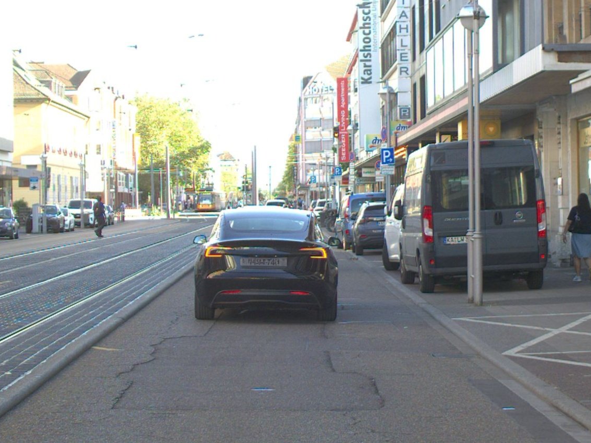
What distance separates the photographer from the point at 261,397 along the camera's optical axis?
45.4 ft

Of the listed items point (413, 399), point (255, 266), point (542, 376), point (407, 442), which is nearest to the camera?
point (407, 442)

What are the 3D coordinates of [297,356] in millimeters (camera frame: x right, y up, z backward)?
(18, -1306, -17498)

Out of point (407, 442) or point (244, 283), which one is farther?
point (244, 283)

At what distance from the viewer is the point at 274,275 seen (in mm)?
21946

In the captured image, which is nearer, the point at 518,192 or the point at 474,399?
the point at 474,399

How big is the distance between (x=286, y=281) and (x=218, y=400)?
8.62 m

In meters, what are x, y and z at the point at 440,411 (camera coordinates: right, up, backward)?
(1.04, -1.35, -12.82)

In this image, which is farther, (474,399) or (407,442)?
(474,399)

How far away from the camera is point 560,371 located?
15.7 metres

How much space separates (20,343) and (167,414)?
5291 mm

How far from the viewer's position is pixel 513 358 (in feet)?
56.6

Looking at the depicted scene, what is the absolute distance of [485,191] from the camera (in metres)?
26.4

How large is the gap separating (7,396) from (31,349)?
3938 millimetres

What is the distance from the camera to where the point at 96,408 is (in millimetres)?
13076

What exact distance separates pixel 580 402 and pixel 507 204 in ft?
51.5

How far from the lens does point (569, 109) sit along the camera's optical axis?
40.9 meters

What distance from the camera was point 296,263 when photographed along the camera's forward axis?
2207cm

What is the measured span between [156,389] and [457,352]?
4888 millimetres

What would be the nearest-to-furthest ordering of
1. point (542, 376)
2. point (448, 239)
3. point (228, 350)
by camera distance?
point (542, 376), point (228, 350), point (448, 239)

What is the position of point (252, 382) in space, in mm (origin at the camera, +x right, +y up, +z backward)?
(-359, -1337, -14987)

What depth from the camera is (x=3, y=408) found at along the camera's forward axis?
12338 mm

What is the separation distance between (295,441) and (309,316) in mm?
11138
